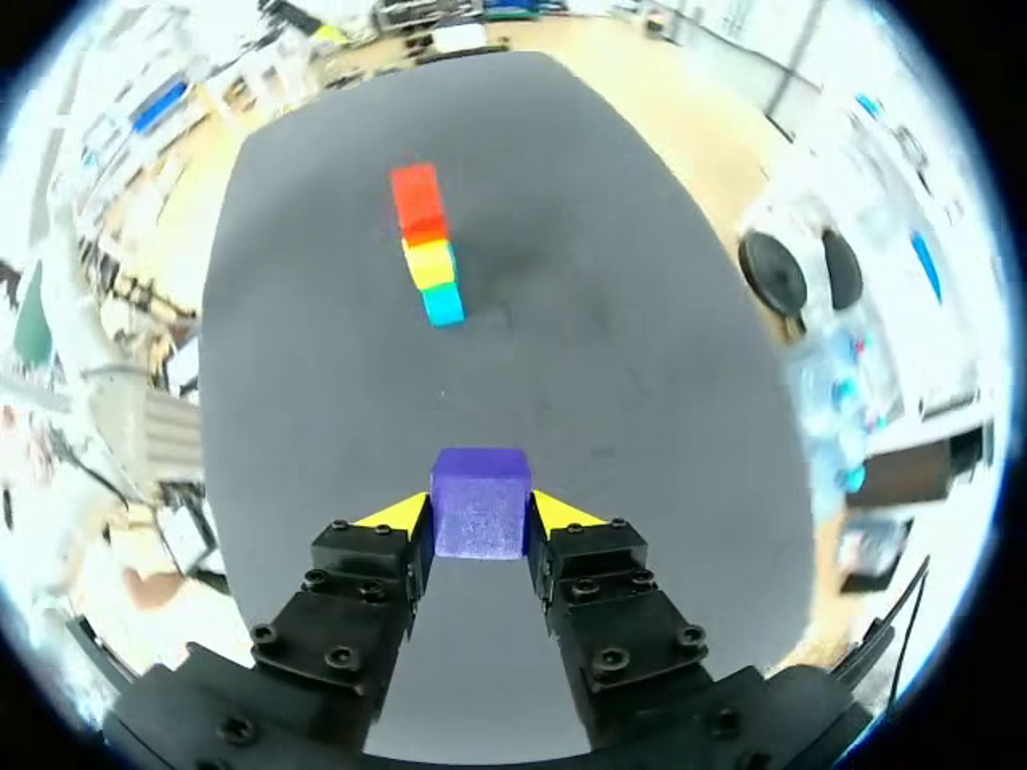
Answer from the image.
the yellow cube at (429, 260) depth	23 cm.
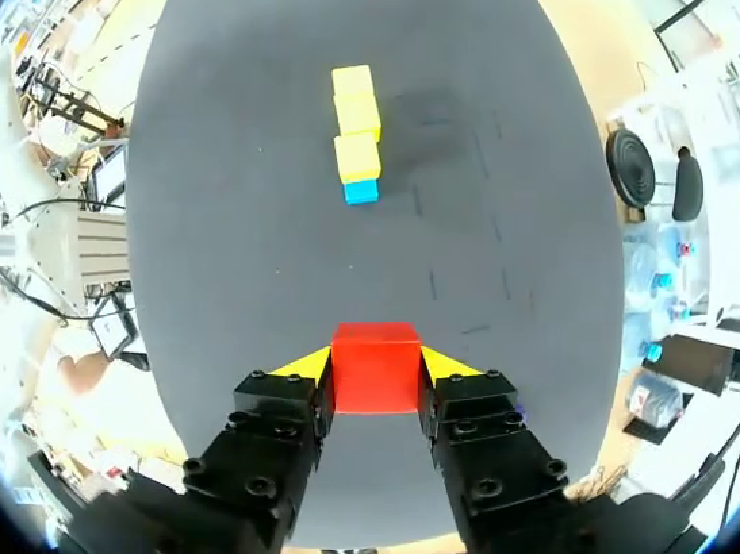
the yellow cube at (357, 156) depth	20 cm.
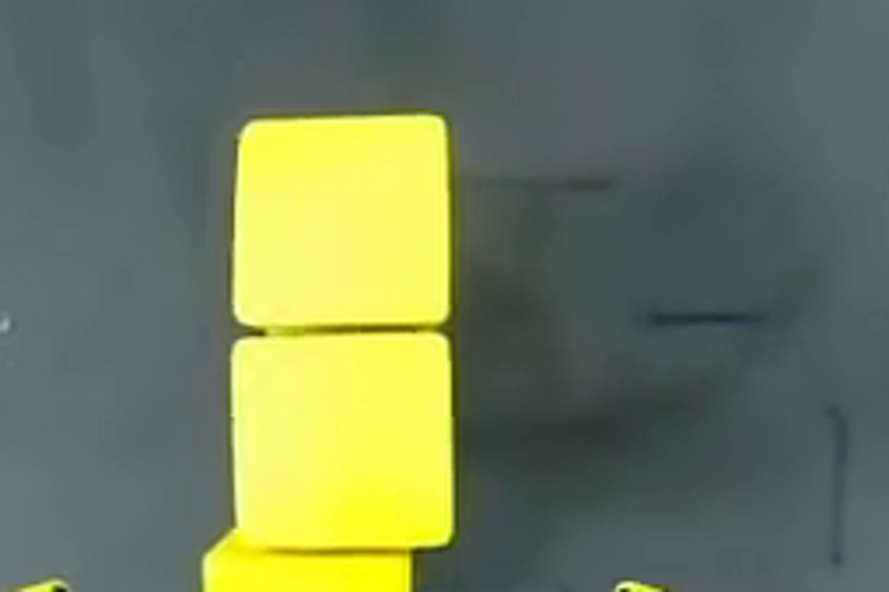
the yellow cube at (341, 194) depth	10 cm.
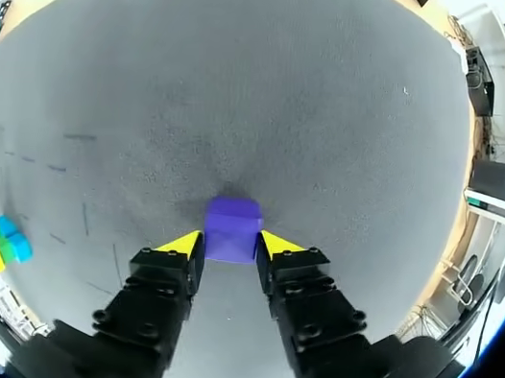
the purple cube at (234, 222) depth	9 cm.
